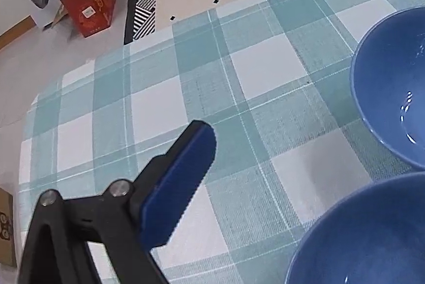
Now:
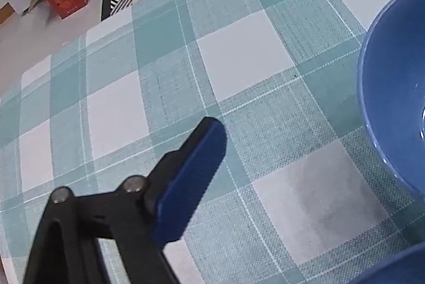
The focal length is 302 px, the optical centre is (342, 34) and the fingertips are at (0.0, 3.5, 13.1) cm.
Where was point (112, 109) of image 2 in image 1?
[156, 104]
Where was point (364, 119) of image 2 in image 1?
[360, 113]
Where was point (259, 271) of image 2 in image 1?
[271, 229]
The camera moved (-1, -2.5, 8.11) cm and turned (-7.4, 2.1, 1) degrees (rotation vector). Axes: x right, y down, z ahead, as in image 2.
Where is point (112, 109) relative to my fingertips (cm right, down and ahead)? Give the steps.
In image 1: (156, 104)
Lens distortion: too large to triangulate
Estimated depth ≈ 22.9 cm
Right of the camera ≈ -22.9 cm
Down from the camera ≈ 7.4 cm
From the fingertips = (right, down, depth) − fingertips = (-22.9, 7.4, 22.9) − (0.0, 3.5, 13.1) = (-22.9, 3.9, 9.8) cm
Between the fingers? no
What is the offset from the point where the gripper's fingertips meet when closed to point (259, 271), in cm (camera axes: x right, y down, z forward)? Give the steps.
In image 1: (271, 229)
Lens distortion: too large to triangulate
Estimated depth ≈ 16.1 cm
Right of the camera ≈ -5.9 cm
Down from the camera ≈ 17.0 cm
From the fingertips = (right, down, depth) − fingertips = (-5.9, 17.0, 16.1) − (0.0, 3.5, 13.1) = (-5.9, 13.5, 3.0) cm
Between the fingers? no
